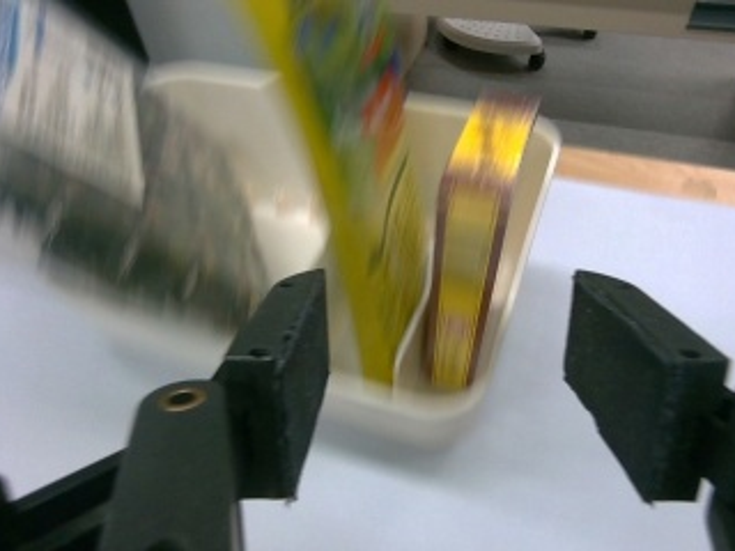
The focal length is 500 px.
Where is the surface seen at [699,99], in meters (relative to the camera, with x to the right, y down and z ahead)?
(1.025, -0.544, 1.456)

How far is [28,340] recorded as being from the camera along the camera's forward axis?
291 mm

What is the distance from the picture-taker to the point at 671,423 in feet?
0.22

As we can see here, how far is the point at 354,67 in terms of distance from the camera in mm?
157

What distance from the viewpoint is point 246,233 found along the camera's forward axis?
0.26m

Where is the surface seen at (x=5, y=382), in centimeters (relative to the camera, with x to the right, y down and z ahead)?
(-18.7, 5.6, 27.3)

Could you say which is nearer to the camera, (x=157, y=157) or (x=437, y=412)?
(x=437, y=412)

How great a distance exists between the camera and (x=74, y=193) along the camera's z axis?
17.0 cm

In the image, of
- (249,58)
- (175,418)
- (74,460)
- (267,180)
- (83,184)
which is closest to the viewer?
(175,418)

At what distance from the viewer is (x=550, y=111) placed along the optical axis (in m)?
1.48

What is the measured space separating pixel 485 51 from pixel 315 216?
1.57 metres

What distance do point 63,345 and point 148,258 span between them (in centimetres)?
14.2

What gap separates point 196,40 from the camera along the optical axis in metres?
1.55

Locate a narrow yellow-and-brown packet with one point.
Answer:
[478,235]

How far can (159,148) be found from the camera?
0.753 ft

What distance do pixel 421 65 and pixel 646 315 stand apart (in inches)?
71.84

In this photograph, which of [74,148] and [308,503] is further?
[308,503]

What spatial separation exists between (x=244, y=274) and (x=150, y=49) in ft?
5.58
